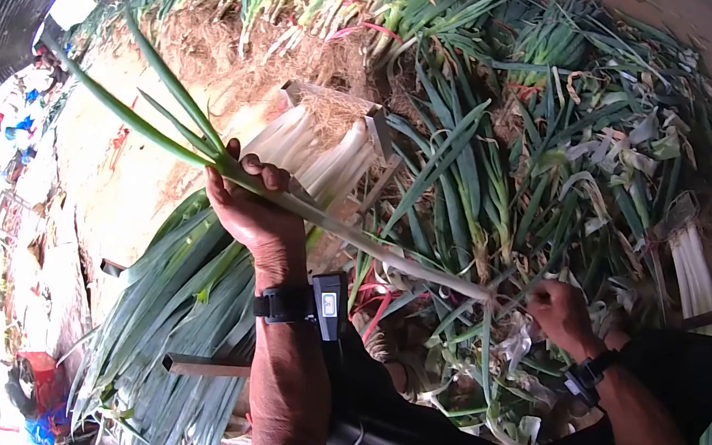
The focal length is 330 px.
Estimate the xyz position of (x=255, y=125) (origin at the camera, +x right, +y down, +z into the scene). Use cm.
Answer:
(-42.4, -40.6, 129.4)

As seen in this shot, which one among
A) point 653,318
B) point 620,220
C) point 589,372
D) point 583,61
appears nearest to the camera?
point 589,372

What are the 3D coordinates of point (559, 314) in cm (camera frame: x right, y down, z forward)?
(26.3, 11.7, 36.0)

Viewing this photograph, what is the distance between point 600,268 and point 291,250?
76.5 cm

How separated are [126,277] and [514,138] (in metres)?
1.054

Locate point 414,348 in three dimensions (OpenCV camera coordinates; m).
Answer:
(0.145, 0.319, 0.787)

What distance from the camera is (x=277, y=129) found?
786 millimetres

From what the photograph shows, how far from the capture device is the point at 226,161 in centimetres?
35.1

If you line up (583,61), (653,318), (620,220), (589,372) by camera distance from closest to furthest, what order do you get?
(589,372) < (653,318) < (620,220) < (583,61)

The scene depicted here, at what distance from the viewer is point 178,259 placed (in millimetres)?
602

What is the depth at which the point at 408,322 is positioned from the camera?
0.817 m

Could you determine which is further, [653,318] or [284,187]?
[653,318]

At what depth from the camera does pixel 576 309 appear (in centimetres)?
35.9

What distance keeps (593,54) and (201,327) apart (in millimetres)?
1527

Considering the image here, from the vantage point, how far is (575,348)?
326 mm

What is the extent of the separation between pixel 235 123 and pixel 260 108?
132 mm

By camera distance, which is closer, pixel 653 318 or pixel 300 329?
pixel 300 329

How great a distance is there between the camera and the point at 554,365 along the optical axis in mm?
646

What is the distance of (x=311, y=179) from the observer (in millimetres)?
688

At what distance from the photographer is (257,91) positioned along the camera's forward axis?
1389 millimetres

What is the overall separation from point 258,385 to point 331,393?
0.084 m

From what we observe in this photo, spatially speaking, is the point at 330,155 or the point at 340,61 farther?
the point at 340,61

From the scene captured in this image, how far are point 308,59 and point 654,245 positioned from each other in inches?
51.59
